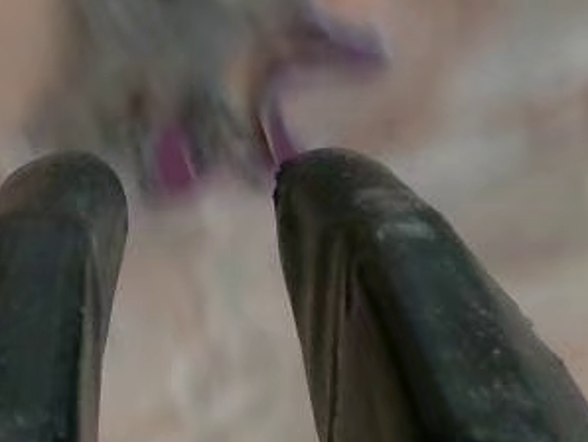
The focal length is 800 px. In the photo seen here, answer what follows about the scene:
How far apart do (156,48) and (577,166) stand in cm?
12.3

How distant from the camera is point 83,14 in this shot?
0.469 ft

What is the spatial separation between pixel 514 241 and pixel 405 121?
68 mm

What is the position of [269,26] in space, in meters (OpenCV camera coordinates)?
(-0.005, -0.038, 0.156)

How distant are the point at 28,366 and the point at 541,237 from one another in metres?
0.20

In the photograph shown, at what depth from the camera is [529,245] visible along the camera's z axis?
9.59 inches

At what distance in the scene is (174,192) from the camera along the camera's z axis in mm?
184

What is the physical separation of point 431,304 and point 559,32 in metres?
0.13

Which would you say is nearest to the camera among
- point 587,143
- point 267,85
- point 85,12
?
point 85,12

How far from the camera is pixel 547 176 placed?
22.1 cm

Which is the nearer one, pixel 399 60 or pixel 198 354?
pixel 399 60

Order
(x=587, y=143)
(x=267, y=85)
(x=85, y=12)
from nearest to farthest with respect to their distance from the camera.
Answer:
(x=85, y=12)
(x=267, y=85)
(x=587, y=143)

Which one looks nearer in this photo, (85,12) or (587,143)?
(85,12)

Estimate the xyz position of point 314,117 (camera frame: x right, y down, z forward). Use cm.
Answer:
(0.4, -2.3, 17.9)

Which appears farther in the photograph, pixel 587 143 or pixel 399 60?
pixel 587 143

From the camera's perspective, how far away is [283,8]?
154 mm

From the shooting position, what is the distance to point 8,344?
59 mm

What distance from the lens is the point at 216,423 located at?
0.897 ft

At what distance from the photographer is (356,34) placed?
0.17 metres

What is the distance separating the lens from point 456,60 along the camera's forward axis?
0.18 meters

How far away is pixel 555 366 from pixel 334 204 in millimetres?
27

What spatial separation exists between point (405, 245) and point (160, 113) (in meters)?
0.10

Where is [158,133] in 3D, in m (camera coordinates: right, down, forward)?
(-0.029, -0.019, 0.169)
